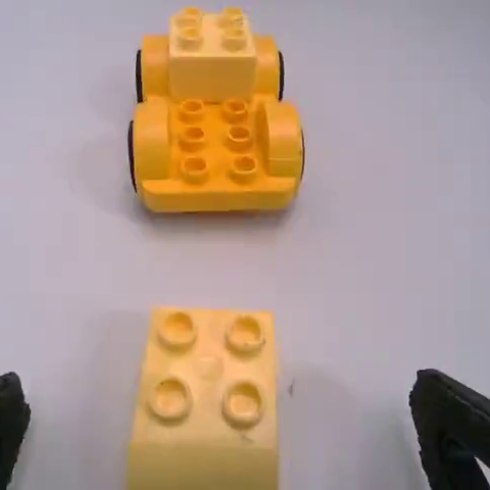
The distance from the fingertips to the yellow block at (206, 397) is 0.009 m.
